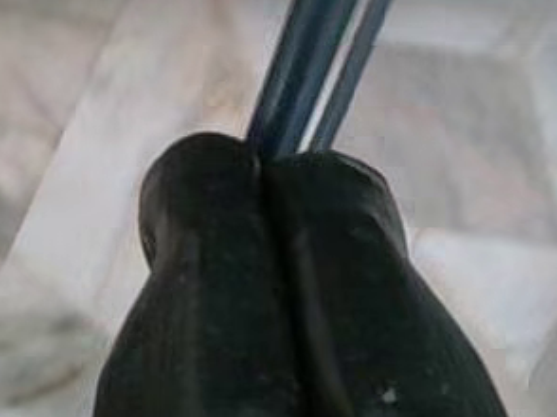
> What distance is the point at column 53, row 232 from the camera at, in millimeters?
Around 878 mm
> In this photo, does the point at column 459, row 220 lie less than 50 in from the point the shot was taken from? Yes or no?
Yes
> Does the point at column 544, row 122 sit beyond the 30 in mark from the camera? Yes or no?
Yes
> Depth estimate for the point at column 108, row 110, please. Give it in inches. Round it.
Around 37 in
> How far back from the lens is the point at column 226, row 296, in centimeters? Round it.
Around 7 cm
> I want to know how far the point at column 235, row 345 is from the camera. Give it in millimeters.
Around 63 mm
